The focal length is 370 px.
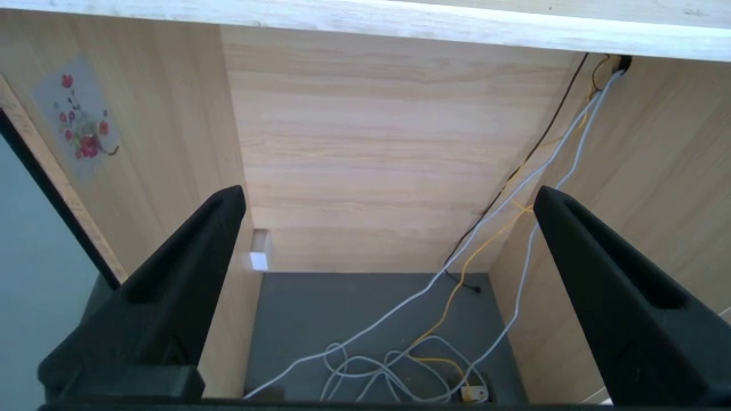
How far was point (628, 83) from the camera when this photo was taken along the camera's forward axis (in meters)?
0.703

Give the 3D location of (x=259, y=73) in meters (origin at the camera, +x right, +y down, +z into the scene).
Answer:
(-0.198, -0.279, 0.718)

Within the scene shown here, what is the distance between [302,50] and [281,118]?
0.151 meters

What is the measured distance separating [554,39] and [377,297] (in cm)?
100.5

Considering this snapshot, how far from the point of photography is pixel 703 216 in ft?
1.889

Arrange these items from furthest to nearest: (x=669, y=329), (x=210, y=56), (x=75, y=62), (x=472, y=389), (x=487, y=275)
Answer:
1. (x=487, y=275)
2. (x=472, y=389)
3. (x=210, y=56)
4. (x=75, y=62)
5. (x=669, y=329)

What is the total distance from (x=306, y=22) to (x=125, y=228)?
341 millimetres

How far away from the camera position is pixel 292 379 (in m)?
1.007

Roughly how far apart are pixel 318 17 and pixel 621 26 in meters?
0.173

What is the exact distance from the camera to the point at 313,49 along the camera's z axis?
0.694m

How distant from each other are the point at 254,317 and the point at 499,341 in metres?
0.716

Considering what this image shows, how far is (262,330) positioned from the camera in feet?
3.518

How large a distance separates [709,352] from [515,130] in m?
0.860

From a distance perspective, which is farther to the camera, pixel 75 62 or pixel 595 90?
pixel 595 90

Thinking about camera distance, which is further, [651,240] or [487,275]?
[487,275]

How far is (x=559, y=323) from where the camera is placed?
904 mm

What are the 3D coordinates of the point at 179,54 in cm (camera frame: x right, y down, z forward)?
(-24.9, -22.4, 50.7)

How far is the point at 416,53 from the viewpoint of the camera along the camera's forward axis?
2.346ft

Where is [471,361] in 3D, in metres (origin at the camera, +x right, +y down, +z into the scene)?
(0.305, 0.403, 1.077)

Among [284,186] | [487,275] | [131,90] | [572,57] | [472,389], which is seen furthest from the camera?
[487,275]

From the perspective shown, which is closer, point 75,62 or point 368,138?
point 75,62

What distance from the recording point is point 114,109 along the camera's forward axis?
1.245ft

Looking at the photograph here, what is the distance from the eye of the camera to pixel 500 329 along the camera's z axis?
114.0 cm
